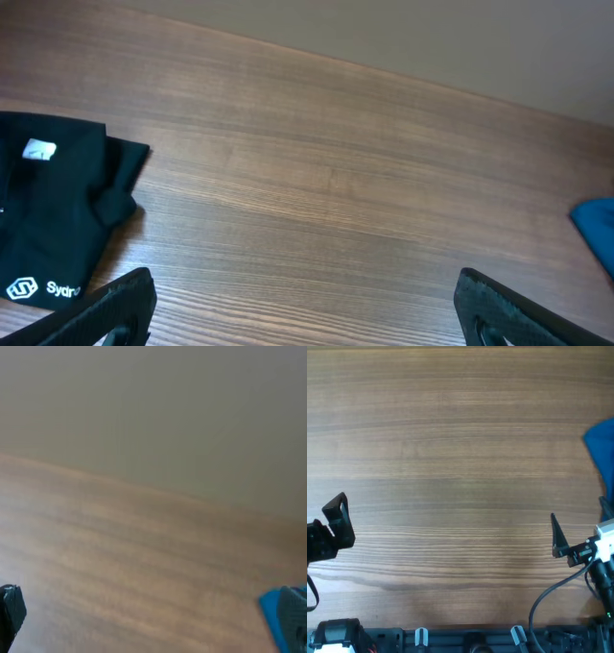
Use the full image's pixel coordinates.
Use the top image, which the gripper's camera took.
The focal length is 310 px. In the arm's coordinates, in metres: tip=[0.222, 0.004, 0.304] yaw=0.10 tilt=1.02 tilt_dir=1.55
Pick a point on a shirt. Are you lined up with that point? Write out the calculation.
Shirt: at (53, 216)
Going straight down, the gripper lands at: (252, 344)
Gap right in the picture: about -0.237 m
Gap up in the picture: about 0.120 m
Picture right, in the arm's axes = (cos(yaw), sin(yaw)) = (cos(0.10), sin(0.10)) = (0.995, 0.100)
Picture up, in the arm's axes = (-sin(yaw), cos(yaw)) = (-0.100, 0.995)
Move = gap right * picture right + gap up * picture up = -0.237 * (0.995, 0.100) + 0.120 * (-0.100, 0.995) = (-0.248, 0.096) m
Goal = tip + move = (0.222, 0.004) + (-0.248, 0.096) = (-0.026, 0.100) m
Distance to move = sqrt((-0.248)^2 + 0.096^2) = 0.266 m
Lined up (within 0.02 m)? 0.266 >= 0.02, so no
